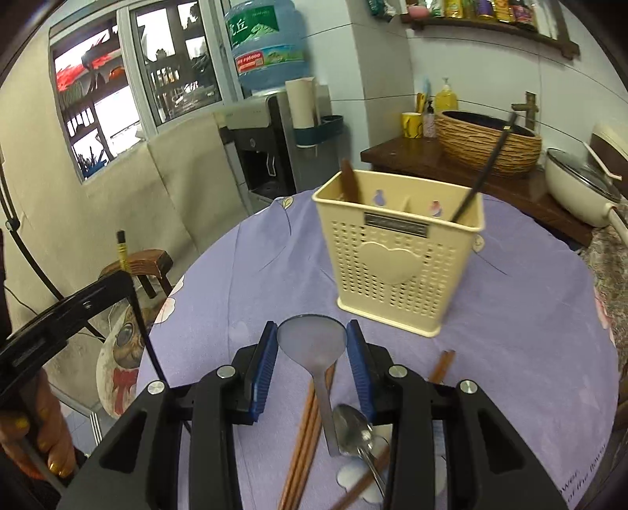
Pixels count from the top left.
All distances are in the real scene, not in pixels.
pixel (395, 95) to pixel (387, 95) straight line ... 6 cm
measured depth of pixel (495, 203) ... 40 cm
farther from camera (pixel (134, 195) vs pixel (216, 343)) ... Pixel (134, 195)
